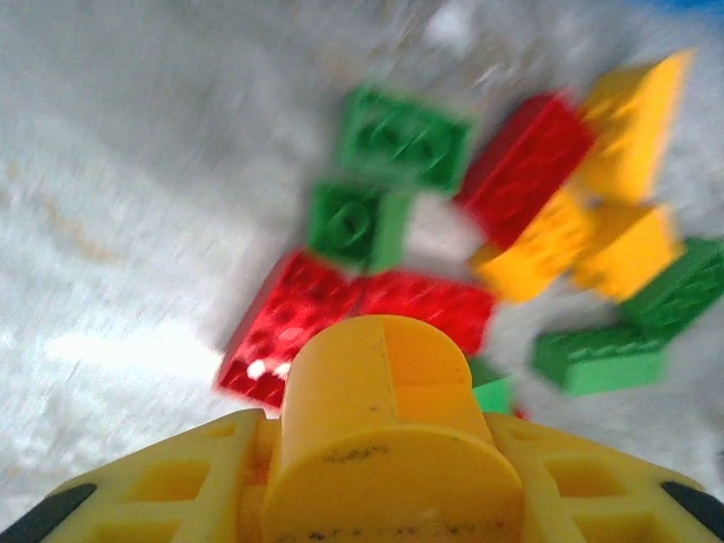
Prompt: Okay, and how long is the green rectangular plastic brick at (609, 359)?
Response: 68 mm

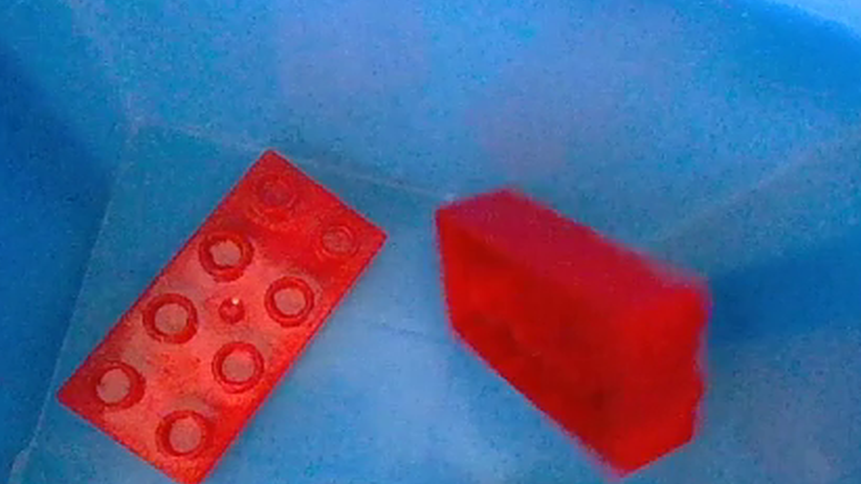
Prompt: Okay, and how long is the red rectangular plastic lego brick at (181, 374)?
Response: 63 mm

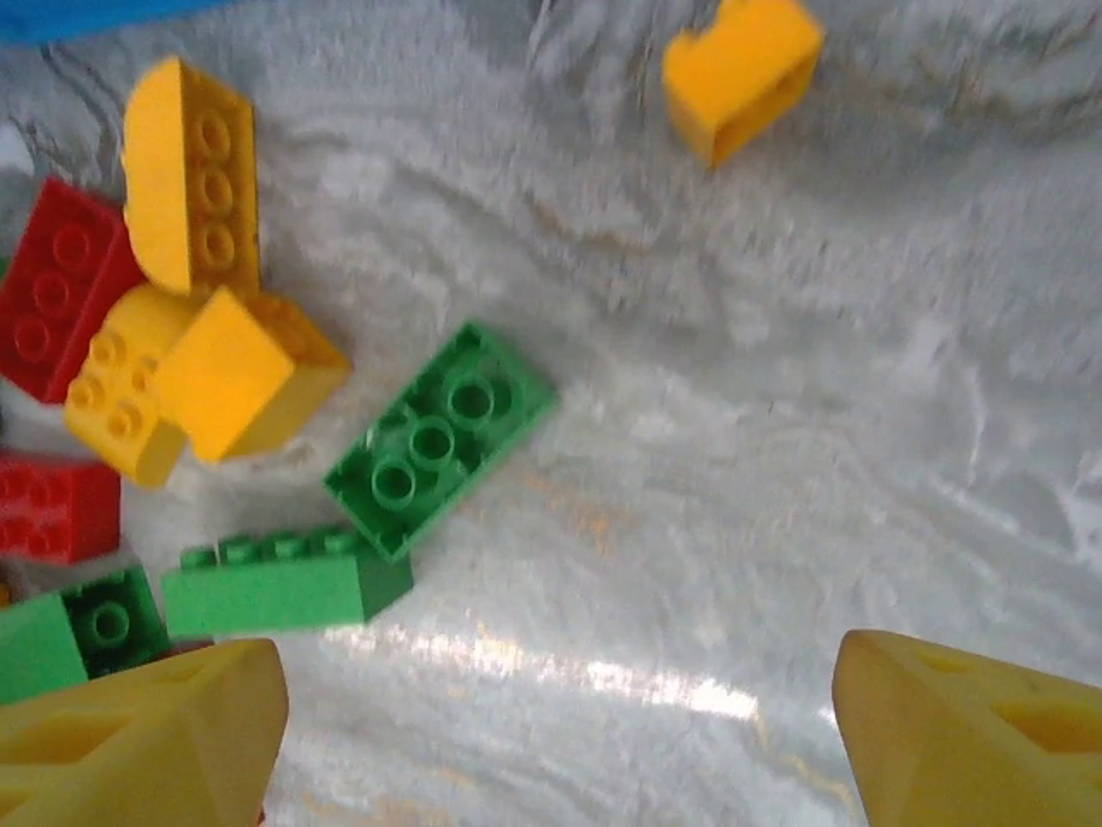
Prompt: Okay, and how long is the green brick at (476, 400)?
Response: 66 mm

